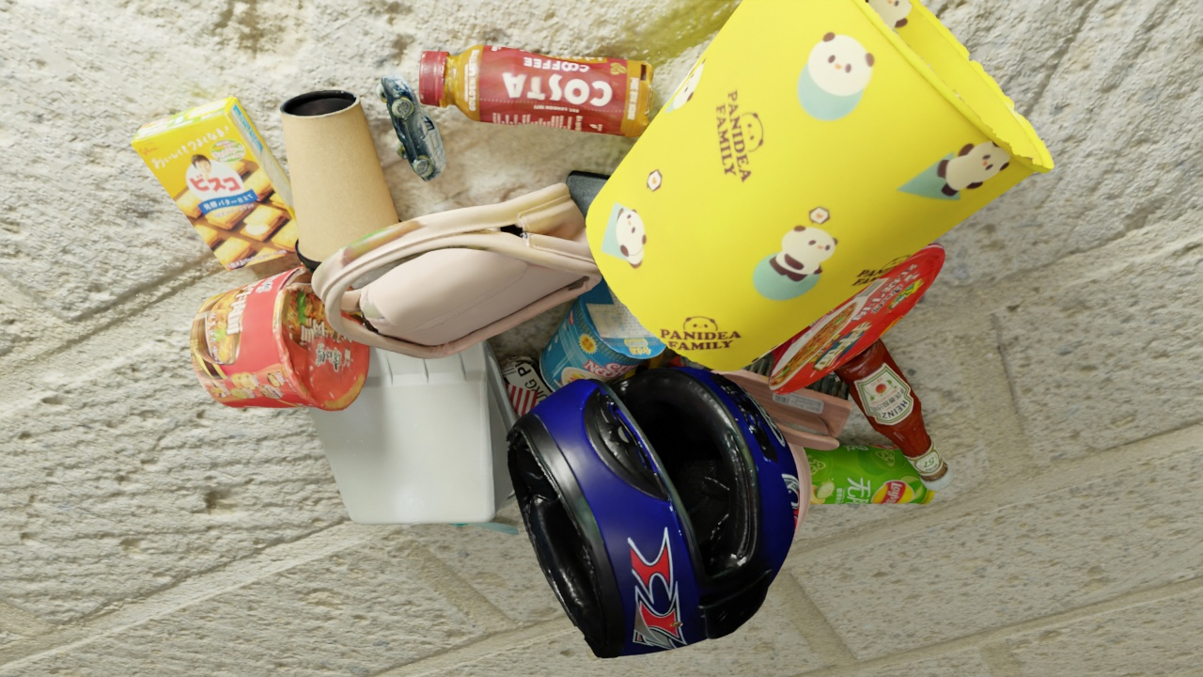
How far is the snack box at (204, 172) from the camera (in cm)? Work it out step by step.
Edges: (179, 112), (282, 257)
True span across the view ≈ 15.0 cm
Span in the image = sqrt((282 - 179)^2 + (257 - 112)^2) = 178 px
Focal length ≈ 860 px
Depth = focal length * true span / span in the image = 860 * 15.0 / 178 = 72.5 cm
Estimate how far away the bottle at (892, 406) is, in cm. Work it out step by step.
Edges: (857, 354), (944, 484)
True span across the view ≈ 16.5 cm
Span in the image = sqrt((944 - 857)^2 + (484 - 354)^2) = 156 px
Depth = focal length * true span / span in the image = 860 * 16.5 / 156 = 91.0 cm
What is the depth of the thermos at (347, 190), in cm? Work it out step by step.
Edges: (299, 94), (348, 244)
True span across the view ≈ 12.9 cm
Span in the image = sqrt((348 - 299)^2 + (244 - 94)^2) = 158 px
Depth = focal length * true span / span in the image = 860 * 12.9 / 158 = 70.2 cm
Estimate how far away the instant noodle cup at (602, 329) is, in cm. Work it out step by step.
Edges: (551, 390), (631, 314)
True span across the view ≈ 10.7 cm
Span in the image = sqrt((631 - 551)^2 + (390 - 314)^2) = 110 px
Depth = focal length * true span / span in the image = 860 * 10.7 / 110 = 83.7 cm
